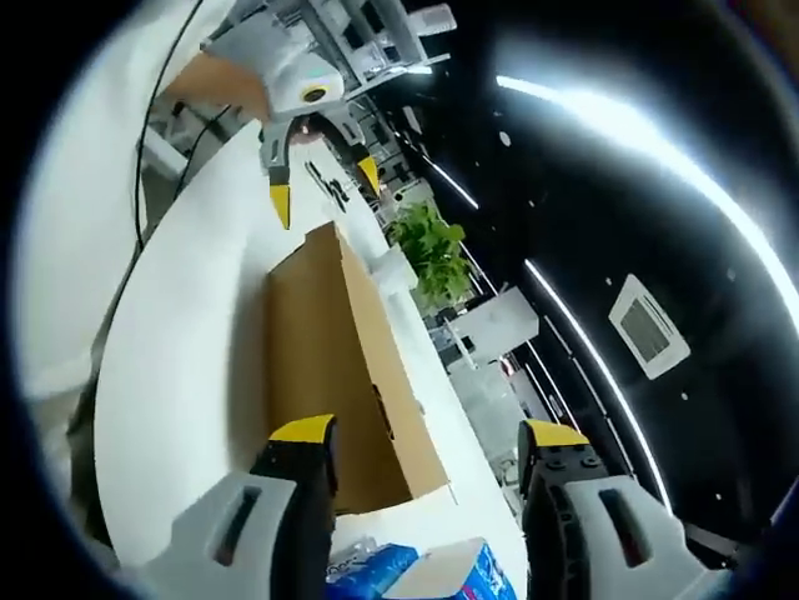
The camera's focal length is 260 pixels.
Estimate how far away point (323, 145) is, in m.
1.293
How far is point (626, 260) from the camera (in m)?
1.970
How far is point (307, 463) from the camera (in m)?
0.071
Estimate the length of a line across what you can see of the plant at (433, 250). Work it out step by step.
Actual size ≈ 36.2 cm
Opposite edges: (411, 206), (459, 298)
Size in the image = √((459 − 411)² + (298 − 206)²) = 104 px
